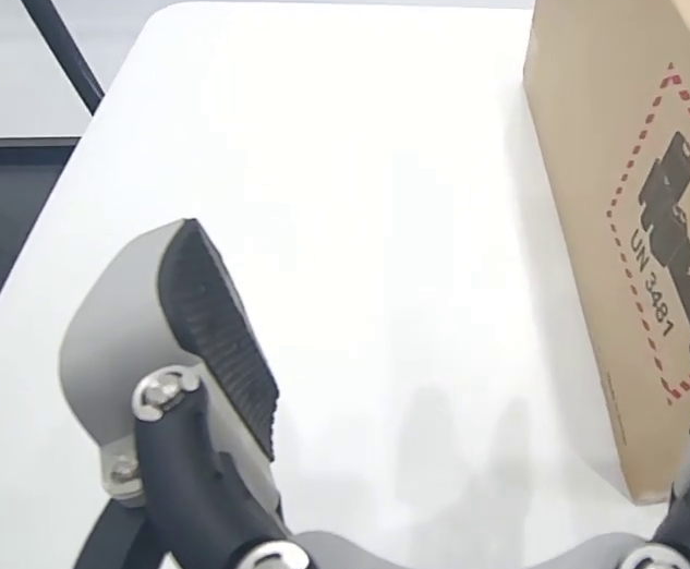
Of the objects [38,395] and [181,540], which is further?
[38,395]

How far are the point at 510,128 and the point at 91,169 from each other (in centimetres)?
28.0

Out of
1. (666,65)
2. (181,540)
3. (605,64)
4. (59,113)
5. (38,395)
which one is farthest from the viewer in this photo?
(59,113)

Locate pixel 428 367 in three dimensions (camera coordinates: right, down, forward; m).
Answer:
(0.042, 0.043, 0.267)

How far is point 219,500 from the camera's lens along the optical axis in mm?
75

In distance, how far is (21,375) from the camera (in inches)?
11.51

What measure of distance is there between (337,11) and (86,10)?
1586 mm

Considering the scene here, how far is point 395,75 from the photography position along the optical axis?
1.282 ft

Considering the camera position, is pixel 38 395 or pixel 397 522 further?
pixel 38 395

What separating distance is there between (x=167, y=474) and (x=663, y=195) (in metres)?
0.172

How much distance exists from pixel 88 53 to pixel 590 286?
1.680 metres

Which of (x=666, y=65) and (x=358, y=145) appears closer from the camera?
(x=666, y=65)

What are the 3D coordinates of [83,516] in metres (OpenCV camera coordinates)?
(-0.108, 0.096, 0.249)

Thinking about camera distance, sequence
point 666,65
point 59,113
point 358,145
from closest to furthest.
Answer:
point 666,65
point 358,145
point 59,113

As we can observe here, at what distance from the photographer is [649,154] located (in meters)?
0.174

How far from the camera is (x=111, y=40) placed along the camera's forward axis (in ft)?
5.209

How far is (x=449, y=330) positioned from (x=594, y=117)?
0.131 meters

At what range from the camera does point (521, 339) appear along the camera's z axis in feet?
0.874

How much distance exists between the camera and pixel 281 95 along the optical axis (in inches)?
15.34

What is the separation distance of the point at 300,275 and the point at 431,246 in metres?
0.076

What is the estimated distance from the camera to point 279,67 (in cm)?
40.7

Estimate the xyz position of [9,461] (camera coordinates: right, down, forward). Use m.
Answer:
(-0.148, 0.078, 0.269)

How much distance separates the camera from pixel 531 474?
0.760 feet
